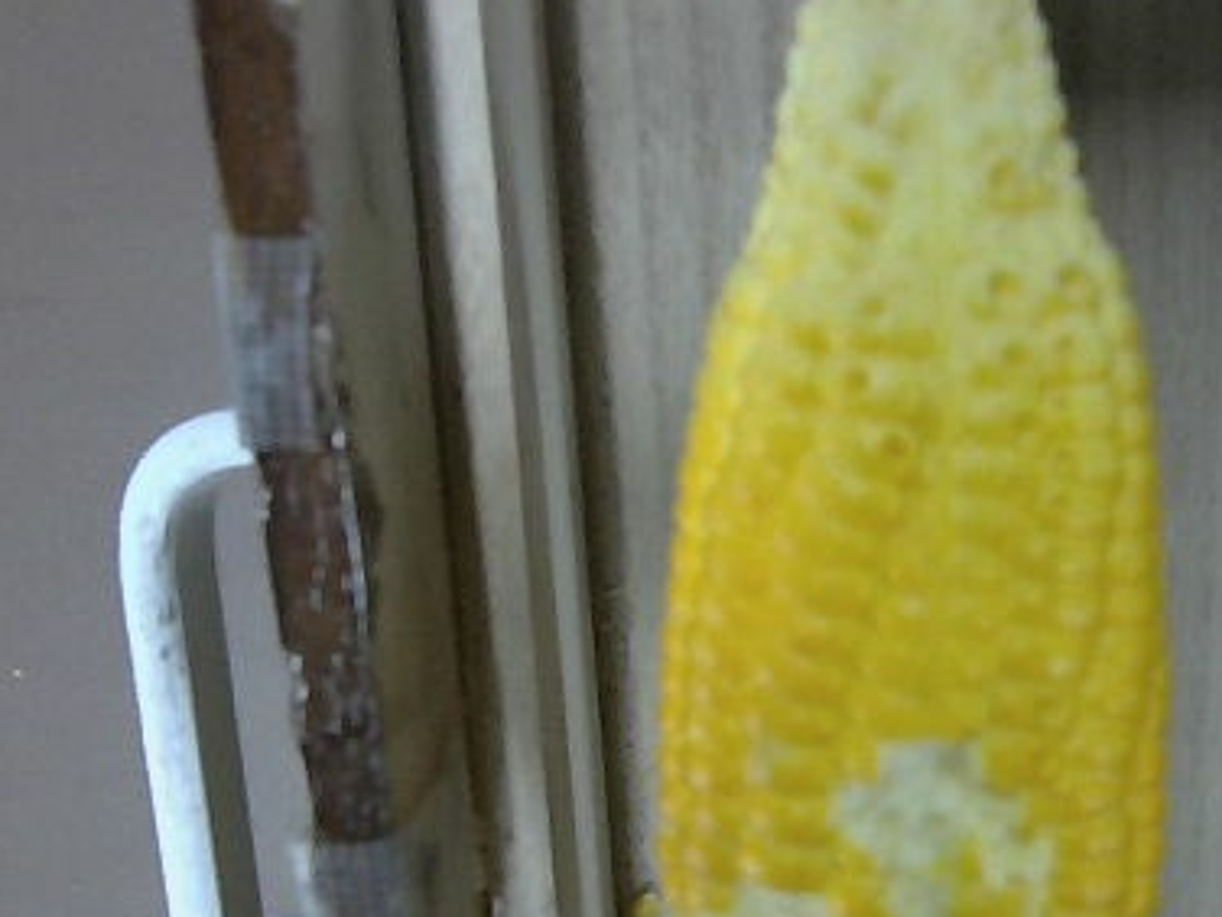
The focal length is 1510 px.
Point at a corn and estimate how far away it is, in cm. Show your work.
Location: (914, 612)
Edge pixels: (672, 595), (1162, 609)
Span in the image = √((1162 - 672)² + (609 - 595)²) = 490 px
Real span ≈ 4.1 cm
Distance from the camera = focal length · real span / span in the image = 1510 · 4.1 / 490 = 12.6 cm
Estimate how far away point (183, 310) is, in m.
0.311
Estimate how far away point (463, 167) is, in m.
0.148
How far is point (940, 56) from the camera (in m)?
0.120
